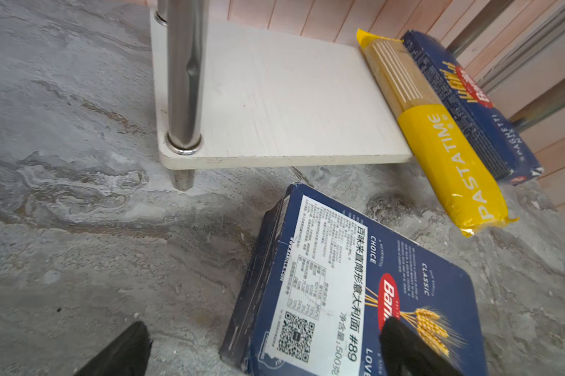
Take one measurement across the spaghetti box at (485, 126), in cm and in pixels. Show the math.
Real size: about 26.9 cm
Opposite edges: (414, 30), (525, 181)
Size in the image = sqrt((525 - 414)^2 + (181 - 30)^2) = 187 px
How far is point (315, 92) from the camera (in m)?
0.291
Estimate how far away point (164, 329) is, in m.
0.192
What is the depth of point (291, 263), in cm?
17.1
